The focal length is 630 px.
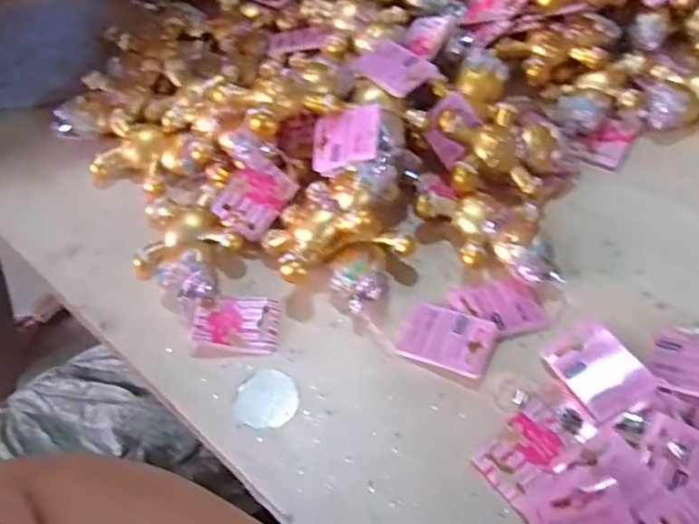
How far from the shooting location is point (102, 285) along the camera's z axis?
0.502 metres

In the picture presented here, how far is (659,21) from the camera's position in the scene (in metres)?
0.643

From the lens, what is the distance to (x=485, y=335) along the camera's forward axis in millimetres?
451

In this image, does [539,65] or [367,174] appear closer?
[367,174]

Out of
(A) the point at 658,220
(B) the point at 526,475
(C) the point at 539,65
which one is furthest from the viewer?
(C) the point at 539,65

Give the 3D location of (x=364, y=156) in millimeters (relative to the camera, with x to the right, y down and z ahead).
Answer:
(11, -82, 491)

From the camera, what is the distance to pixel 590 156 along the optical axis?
1.882 ft

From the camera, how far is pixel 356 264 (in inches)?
18.21

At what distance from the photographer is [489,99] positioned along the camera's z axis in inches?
23.08

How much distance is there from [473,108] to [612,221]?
0.501ft

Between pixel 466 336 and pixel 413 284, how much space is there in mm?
65

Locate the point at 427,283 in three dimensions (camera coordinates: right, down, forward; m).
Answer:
(0.060, 0.017, 0.495)

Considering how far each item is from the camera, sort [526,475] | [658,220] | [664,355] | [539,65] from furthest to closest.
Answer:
[539,65] > [658,220] > [664,355] > [526,475]

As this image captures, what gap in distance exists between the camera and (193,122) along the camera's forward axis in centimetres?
54.9

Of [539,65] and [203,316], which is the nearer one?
[203,316]

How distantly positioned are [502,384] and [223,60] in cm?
41.9

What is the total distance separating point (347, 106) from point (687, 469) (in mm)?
344

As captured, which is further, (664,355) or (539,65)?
(539,65)

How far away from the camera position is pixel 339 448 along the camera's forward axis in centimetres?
41.2

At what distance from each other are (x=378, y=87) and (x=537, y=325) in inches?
9.49

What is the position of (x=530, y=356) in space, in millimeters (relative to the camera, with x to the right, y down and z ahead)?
(125, 66, 449)

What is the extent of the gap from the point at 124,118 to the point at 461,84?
1.038 feet

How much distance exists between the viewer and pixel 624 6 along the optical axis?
2.159 feet
